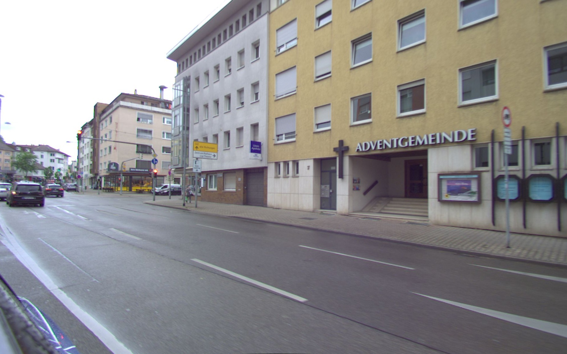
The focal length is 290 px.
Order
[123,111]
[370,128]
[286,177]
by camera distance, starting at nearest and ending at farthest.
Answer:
[370,128]
[286,177]
[123,111]

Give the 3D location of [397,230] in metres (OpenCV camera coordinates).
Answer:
(4.38, 1.95, 10.86)

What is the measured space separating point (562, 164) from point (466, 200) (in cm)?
283

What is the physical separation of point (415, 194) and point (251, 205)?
1115 centimetres

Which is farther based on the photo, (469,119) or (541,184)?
(469,119)

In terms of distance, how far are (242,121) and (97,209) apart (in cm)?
1153

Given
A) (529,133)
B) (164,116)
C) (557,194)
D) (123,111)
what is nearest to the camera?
(557,194)

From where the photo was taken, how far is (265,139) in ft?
65.8

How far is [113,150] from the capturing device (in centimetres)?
5456

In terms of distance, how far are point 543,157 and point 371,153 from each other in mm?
6268

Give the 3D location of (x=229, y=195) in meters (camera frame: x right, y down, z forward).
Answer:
(-4.00, 1.54, 23.67)

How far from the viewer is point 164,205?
24.6 metres

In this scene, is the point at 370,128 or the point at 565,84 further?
the point at 370,128

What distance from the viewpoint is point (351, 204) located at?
15.1 meters

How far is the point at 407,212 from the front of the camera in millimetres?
14491

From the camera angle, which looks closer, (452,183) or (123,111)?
(452,183)

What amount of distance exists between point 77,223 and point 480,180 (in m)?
15.3

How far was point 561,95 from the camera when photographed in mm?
9112

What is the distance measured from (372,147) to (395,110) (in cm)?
190

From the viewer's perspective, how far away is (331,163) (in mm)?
16765

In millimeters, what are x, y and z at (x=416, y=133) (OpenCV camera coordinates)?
(5814, -1749, 12463)

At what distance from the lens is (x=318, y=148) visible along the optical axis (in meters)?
16.6

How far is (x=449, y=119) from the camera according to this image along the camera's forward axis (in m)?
11.5
